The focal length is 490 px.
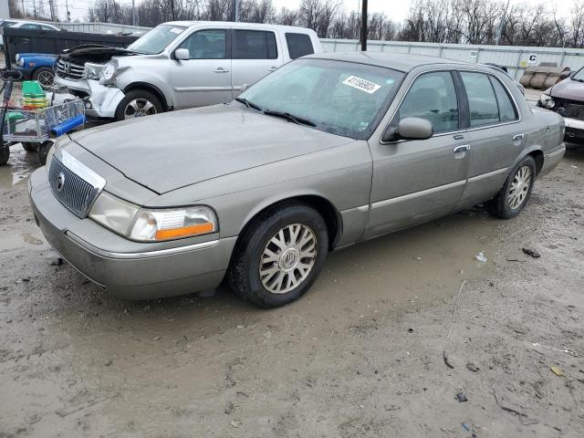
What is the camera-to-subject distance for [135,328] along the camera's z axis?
3.07 m

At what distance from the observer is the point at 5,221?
4.55m

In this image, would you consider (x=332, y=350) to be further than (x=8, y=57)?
No

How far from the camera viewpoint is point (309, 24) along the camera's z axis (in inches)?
2301

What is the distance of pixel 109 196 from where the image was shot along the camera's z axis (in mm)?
2797

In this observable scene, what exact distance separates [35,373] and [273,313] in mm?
1441

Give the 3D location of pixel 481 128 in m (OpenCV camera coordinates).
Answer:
(1.70, -0.82, 4.45)

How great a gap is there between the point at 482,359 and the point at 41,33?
1505 centimetres

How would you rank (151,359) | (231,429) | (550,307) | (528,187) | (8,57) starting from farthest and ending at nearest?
(8,57)
(528,187)
(550,307)
(151,359)
(231,429)

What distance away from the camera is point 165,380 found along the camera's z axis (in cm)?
266

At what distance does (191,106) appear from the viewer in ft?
27.5

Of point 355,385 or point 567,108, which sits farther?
point 567,108

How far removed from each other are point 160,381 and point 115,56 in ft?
23.8

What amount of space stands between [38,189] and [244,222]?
4.94 ft

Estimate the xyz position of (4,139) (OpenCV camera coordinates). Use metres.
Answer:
(-3.51, -0.97, 6.03)

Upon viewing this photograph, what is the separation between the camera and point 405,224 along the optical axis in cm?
405

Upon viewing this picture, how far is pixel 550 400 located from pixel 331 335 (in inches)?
50.5

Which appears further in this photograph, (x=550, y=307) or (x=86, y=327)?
(x=550, y=307)

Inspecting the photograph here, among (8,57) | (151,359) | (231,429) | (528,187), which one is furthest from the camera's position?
(8,57)

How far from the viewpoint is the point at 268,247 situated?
318 centimetres

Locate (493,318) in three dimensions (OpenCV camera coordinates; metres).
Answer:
(1.44, 0.71, 3.53)

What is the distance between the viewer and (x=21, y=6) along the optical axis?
79.4 meters

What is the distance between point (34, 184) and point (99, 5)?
82455 millimetres
